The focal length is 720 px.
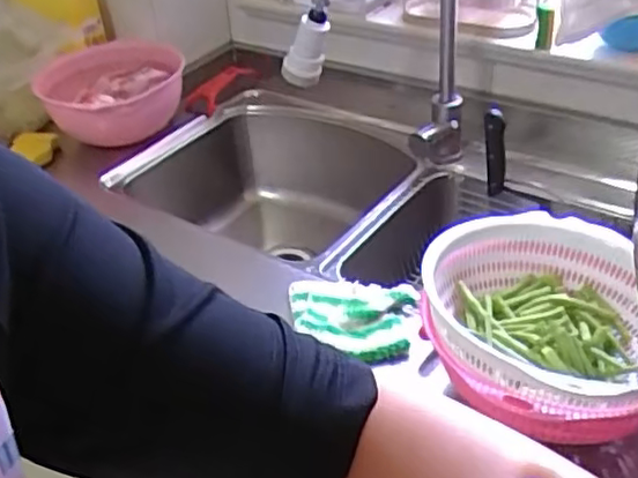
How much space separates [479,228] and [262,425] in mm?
515

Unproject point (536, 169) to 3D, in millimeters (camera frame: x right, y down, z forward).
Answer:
(323, -104, 1090)

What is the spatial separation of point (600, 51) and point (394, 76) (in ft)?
1.18

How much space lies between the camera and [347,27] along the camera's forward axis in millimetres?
1247

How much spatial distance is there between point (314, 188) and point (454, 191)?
0.32m

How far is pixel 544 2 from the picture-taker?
1042mm

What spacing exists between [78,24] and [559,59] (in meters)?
0.82

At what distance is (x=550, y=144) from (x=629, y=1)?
295 mm

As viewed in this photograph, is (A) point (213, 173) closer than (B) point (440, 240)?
No

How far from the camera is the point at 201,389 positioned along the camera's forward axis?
0.898ft

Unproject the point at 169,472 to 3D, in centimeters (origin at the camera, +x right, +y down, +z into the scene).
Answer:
(-6.1, 9.5, 29.1)

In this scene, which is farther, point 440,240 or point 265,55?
point 265,55

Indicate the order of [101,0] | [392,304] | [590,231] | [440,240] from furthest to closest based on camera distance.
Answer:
[101,0]
[392,304]
[590,231]
[440,240]

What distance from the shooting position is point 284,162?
4.498 feet

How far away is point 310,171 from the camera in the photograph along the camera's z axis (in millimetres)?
1353

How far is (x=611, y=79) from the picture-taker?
104.4 cm

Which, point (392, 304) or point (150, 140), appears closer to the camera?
point (392, 304)

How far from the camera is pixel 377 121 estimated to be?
1.22 m

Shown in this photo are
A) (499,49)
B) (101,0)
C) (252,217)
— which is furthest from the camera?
(252,217)

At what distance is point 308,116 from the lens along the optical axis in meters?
1.31

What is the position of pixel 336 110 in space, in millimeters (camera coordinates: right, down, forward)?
(31, -227, 1274)

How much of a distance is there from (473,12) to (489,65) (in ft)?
0.37

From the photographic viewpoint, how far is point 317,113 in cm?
129.9
